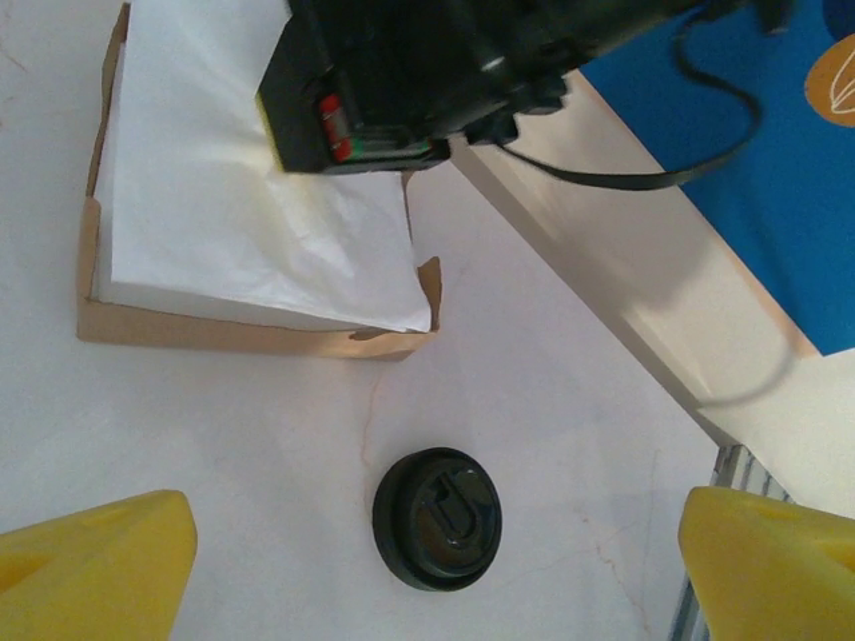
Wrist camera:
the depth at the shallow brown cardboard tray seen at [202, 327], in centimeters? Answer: 28.6 cm
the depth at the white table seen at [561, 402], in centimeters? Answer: 45.3 cm
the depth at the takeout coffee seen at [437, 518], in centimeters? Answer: 32.6 cm
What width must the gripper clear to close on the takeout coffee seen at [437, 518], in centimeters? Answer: 8.6 cm
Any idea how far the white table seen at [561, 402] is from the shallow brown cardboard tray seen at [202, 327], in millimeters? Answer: 299 mm
